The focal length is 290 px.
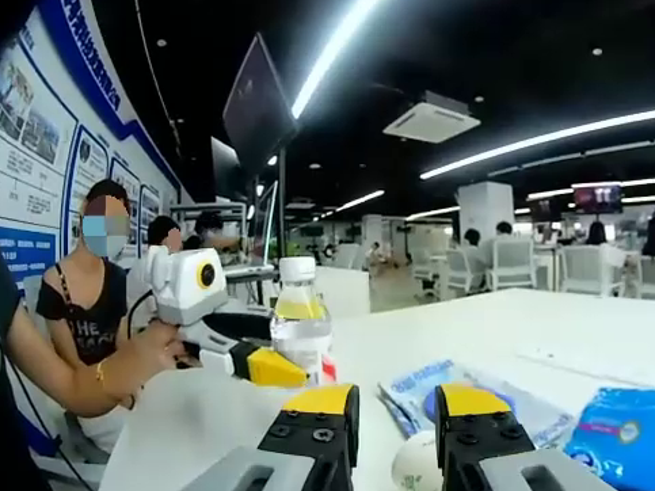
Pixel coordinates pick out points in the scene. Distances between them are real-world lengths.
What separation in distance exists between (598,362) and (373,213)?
17.042 ft

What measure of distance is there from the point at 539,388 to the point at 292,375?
30.4 cm

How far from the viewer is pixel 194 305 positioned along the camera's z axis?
262mm

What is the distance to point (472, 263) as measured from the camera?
3129 millimetres

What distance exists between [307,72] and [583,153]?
444.0cm

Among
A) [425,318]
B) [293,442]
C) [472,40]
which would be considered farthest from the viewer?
[472,40]

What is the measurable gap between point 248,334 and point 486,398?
10.92 inches

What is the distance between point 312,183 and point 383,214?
59.34 inches

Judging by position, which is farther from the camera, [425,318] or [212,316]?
[425,318]

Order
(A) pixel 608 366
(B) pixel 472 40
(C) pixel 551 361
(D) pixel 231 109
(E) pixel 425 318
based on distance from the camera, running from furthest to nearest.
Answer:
(B) pixel 472 40 > (D) pixel 231 109 > (E) pixel 425 318 > (C) pixel 551 361 > (A) pixel 608 366

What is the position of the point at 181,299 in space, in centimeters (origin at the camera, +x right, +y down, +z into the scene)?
(-14.5, 4.9, 25.1)

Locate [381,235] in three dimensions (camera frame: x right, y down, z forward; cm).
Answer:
(100.2, -19.0, 527.2)

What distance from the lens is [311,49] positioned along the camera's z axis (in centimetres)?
225.6

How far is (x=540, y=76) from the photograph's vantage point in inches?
82.23

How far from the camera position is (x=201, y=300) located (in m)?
0.271

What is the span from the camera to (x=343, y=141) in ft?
14.496

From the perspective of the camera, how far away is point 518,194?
466.8 cm

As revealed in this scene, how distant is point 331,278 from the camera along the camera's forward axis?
220.9 centimetres

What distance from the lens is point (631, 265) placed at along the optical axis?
1.382 metres

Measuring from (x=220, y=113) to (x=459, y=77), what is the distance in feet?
9.620

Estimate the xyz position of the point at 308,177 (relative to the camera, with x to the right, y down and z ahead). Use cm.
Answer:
(-40.3, -134.4, 560.4)

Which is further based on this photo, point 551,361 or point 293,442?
point 551,361

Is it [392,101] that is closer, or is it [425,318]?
[425,318]
